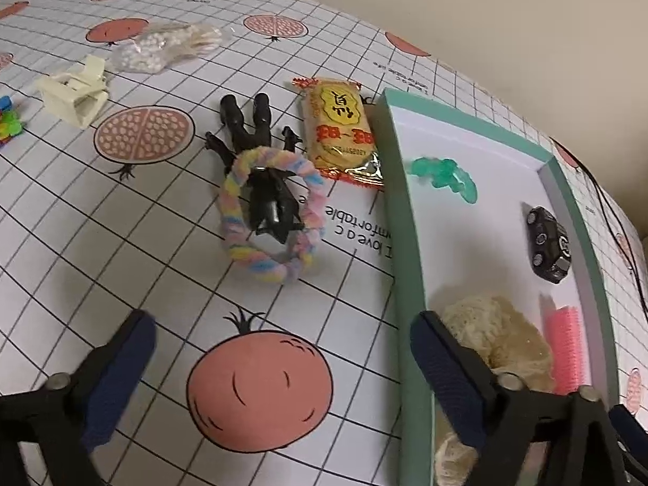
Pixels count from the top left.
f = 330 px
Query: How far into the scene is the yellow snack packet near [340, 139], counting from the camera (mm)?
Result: About 201 mm
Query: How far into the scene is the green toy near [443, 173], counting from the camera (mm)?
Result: About 218 mm
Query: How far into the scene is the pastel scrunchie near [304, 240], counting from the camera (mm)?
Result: About 170 mm
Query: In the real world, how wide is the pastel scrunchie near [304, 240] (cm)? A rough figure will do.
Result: About 5 cm
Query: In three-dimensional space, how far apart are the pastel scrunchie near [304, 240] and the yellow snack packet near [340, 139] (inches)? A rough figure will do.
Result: About 3 in
